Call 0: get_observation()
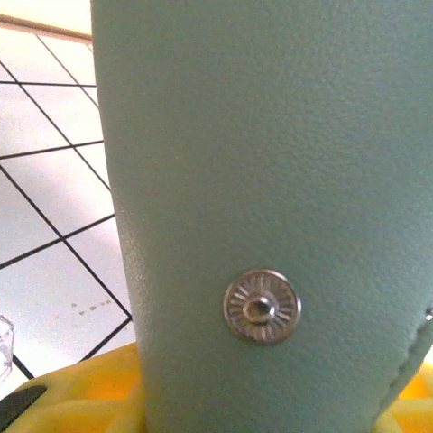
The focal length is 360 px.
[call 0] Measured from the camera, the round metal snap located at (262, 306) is 5.0 cm away.
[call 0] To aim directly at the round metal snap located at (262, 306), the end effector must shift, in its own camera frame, up.
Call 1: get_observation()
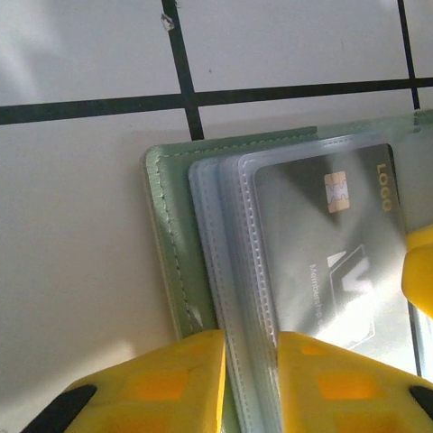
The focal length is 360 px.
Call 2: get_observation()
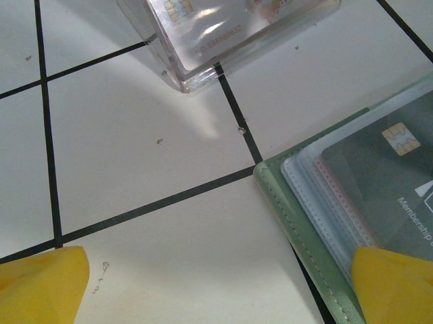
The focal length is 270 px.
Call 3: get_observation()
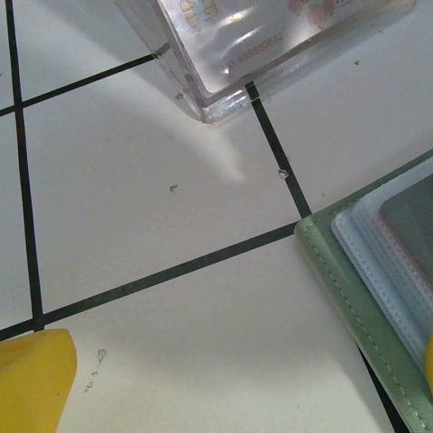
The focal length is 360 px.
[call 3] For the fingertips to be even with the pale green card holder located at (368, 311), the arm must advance 1.2 cm.
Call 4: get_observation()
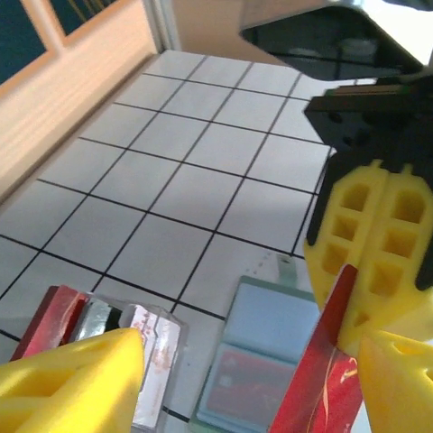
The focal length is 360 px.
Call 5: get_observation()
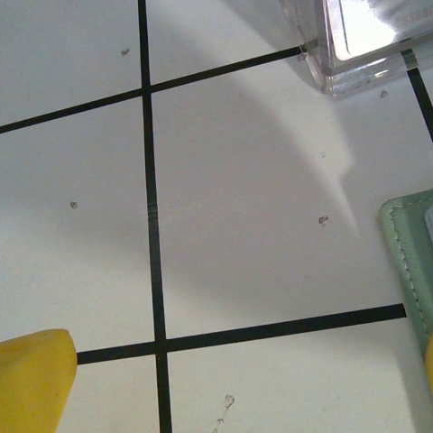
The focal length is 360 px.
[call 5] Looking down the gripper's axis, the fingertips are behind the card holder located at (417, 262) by 1.9 cm.
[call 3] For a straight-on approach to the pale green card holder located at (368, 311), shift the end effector 3.4 cm to the right and 0.2 cm up.
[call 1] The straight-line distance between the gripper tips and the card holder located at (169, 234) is 3.6 cm.
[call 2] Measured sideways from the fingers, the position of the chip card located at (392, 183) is 6.5 cm to the right.
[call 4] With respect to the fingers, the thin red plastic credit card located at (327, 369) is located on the right.
